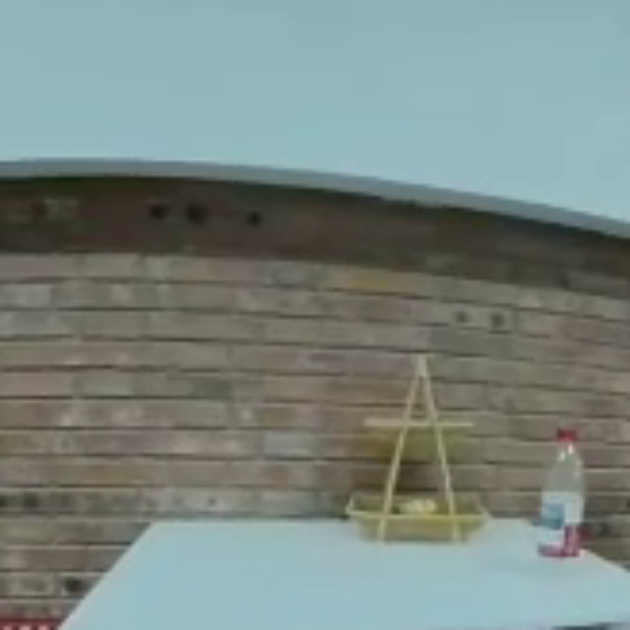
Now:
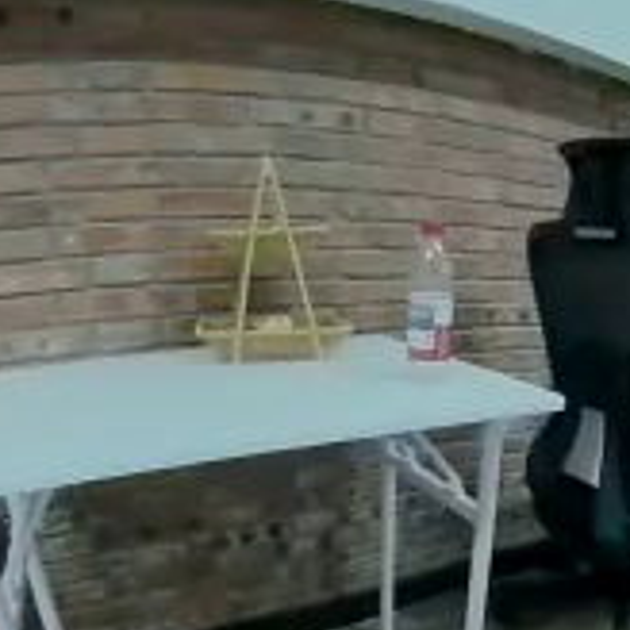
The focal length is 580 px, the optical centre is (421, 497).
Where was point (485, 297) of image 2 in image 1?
[625, 486]
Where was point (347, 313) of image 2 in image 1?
[489, 497]
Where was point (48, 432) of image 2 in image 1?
[206, 587]
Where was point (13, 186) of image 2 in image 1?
[201, 363]
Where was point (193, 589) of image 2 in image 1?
out of view
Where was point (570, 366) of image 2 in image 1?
out of view
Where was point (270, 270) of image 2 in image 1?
[419, 456]
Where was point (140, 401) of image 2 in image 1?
[289, 572]
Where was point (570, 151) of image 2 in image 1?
out of view
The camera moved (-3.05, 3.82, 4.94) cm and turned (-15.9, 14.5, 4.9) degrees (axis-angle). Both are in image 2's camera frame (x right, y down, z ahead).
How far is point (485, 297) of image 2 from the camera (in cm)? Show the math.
Match in image 1: (625, 486)
Lens distortion: too large to triangulate
Depth ≈ 137.0 cm
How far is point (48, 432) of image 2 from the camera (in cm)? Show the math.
Match in image 1: (206, 587)
Lens distortion: too large to triangulate
Depth ≈ 59.9 cm
